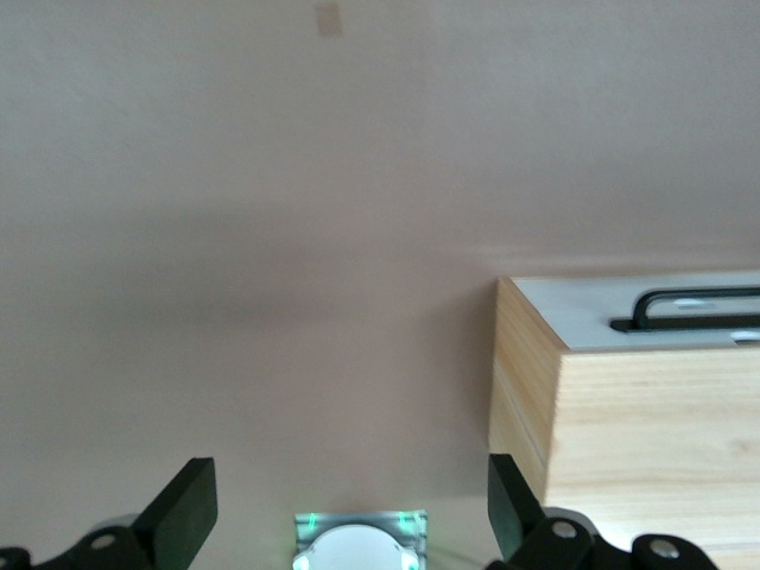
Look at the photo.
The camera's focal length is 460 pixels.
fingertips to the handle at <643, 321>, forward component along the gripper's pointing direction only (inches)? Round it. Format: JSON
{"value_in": 9}
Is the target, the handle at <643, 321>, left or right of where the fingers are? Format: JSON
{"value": "right"}
